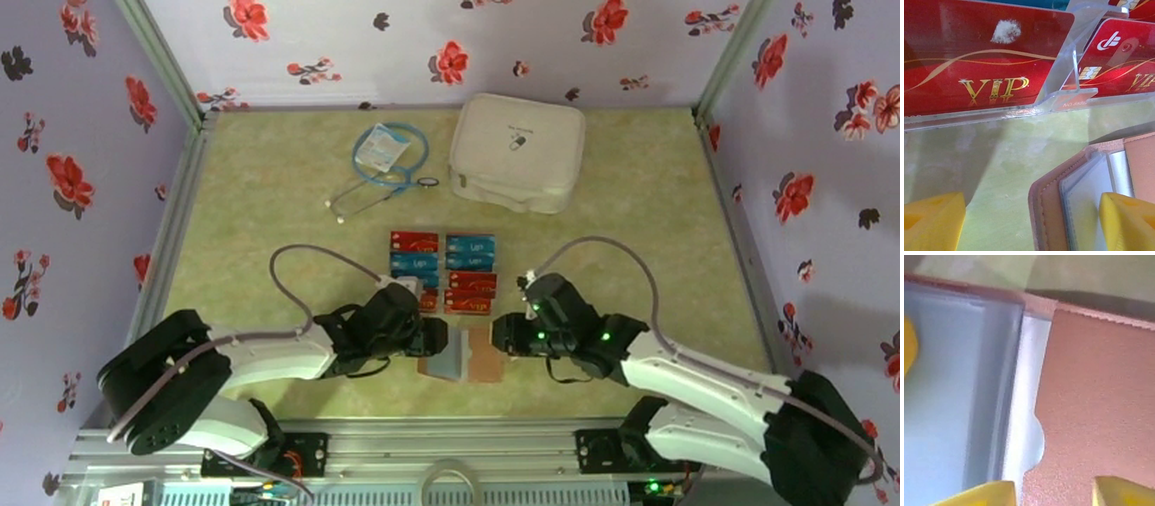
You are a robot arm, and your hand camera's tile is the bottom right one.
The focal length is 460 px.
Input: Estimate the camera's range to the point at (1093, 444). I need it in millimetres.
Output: 163 millimetres
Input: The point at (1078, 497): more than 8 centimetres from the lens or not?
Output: yes
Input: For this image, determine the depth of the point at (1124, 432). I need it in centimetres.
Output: 15.6 centimetres
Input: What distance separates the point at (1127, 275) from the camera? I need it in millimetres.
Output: 154 millimetres
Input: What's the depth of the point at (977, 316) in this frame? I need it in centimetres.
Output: 16.4 centimetres
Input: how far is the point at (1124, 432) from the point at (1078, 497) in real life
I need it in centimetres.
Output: 2.9 centimetres
